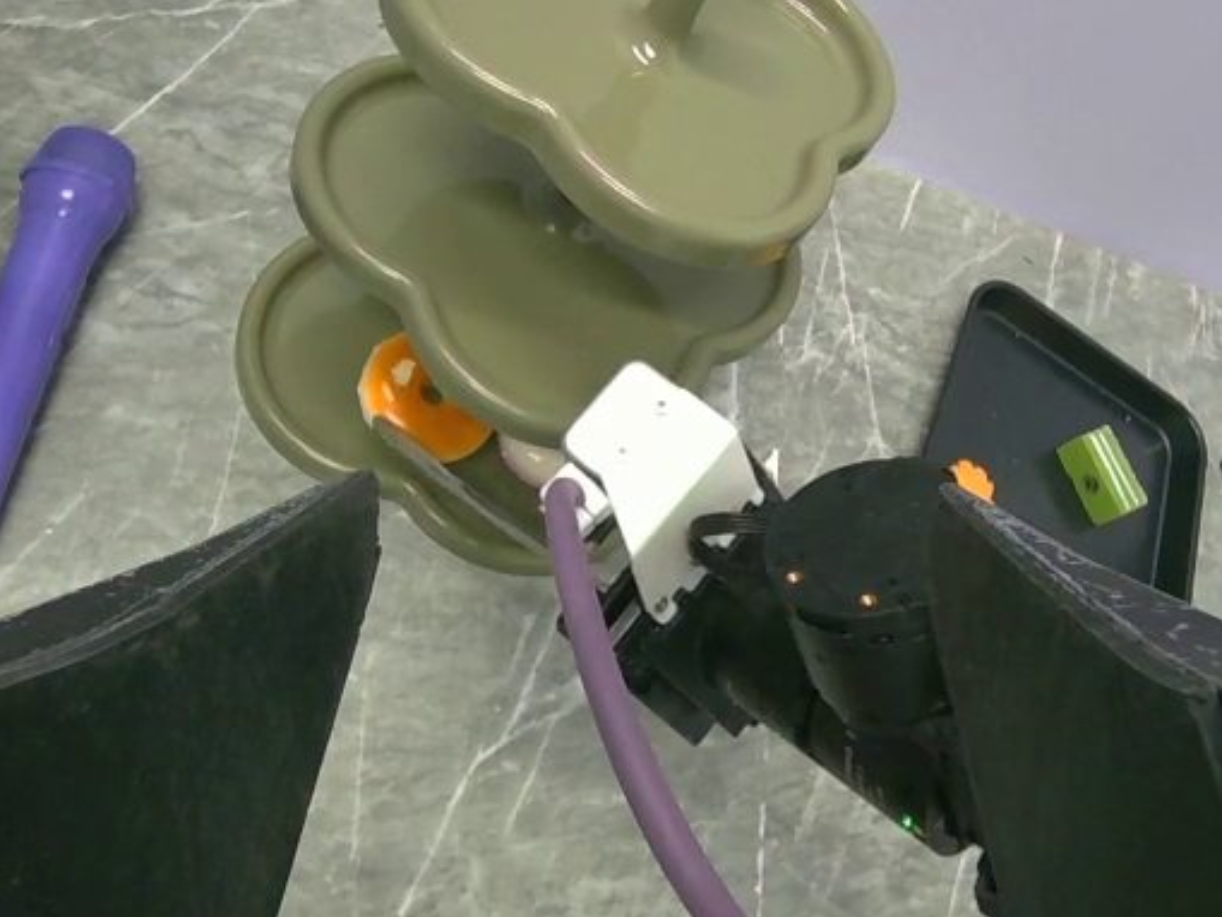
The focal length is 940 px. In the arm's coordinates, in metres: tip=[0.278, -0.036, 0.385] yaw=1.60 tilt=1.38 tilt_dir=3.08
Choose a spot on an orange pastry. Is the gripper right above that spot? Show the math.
Orange pastry: at (397, 392)
Going straight down, the gripper lands at: (357, 749)
Offset right in the image ≈ -0.014 m (as if seen from straight overhead; perspective puts the point's pixel right of the landing spot)
Offset up in the image ≈ 0.167 m
Image right, in the arm's axes = (cos(yaw), sin(yaw)) = (cos(1.60), sin(1.60)) = (-0.029, 1.000)
Image up, in the arm's axes = (-sin(yaw), cos(yaw)) = (-1.000, -0.029)
Move = offset right × image right + offset up × image up = -0.014 × (-0.029, 1.000) + 0.167 × (-1.000, -0.029) = (-0.167, -0.019) m
Goal = tip + move = (0.278, -0.036) + (-0.167, -0.019) = (0.111, -0.055) m
Length of the move = √((-0.167)² + (-0.019)²) = 0.168 m
Lined up (within 0.02 m)? 0.168 ≥ 0.02, so no
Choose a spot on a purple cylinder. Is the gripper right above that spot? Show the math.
Purple cylinder: at (78, 178)
Going straight down, the gripper lands at: (357, 749)
Offset right in the image ≈ -0.183 m
Offset up in the image ≈ 0.249 m
Image right, in the arm's axes = (cos(yaw), sin(yaw)) = (cos(1.60), sin(1.60)) = (-0.029, 1.000)
Image up, in the arm's axes = (-sin(yaw), cos(yaw)) = (-1.000, -0.029)
Move = offset right × image right + offset up × image up = -0.183 × (-0.029, 1.000) + 0.249 × (-1.000, -0.029) = (-0.244, -0.190) m
Goal = tip + move = (0.278, -0.036) + (-0.244, -0.190) = (0.034, -0.226) m
Length of the move = √((-0.244)² + (-0.190)²) = 0.309 m
Lined up (within 0.02 m)? 0.309 ≥ 0.02, so no
